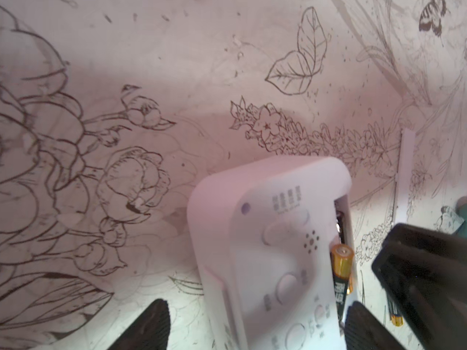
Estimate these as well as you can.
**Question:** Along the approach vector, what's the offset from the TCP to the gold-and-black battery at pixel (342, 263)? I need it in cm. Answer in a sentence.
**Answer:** The fingertips would draw level with the gold-and-black battery at pixel (342, 263) after a forward move of 2.6 cm.

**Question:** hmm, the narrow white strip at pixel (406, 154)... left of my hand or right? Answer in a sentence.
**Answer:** To reach the narrow white strip at pixel (406, 154), the hand has to go right.

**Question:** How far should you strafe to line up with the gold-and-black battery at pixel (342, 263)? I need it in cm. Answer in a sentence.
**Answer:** To be in line with the gold-and-black battery at pixel (342, 263), the fingertips should slide 4.1 cm to the right.

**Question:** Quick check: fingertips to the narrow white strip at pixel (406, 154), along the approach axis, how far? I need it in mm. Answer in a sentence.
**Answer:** The gripper's remaining advance to be level with the narrow white strip at pixel (406, 154) is 171 mm.

